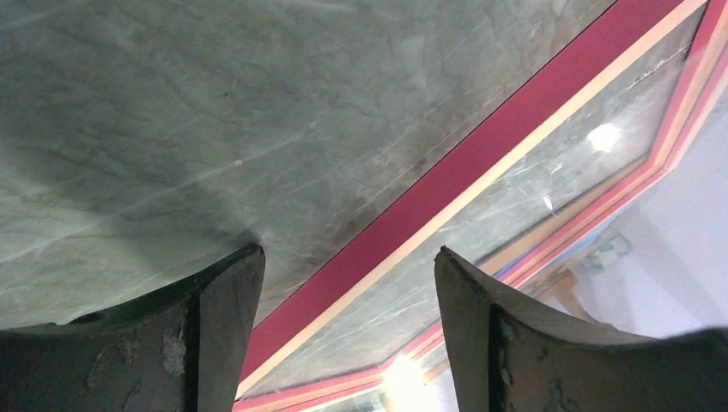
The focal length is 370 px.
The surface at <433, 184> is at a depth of 6.9 in.
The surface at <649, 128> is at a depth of 12.7 in.
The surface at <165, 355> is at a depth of 3.0 in.
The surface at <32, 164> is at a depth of 3.2 in.
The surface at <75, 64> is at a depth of 2.8 in.
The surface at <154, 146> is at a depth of 3.7 in.
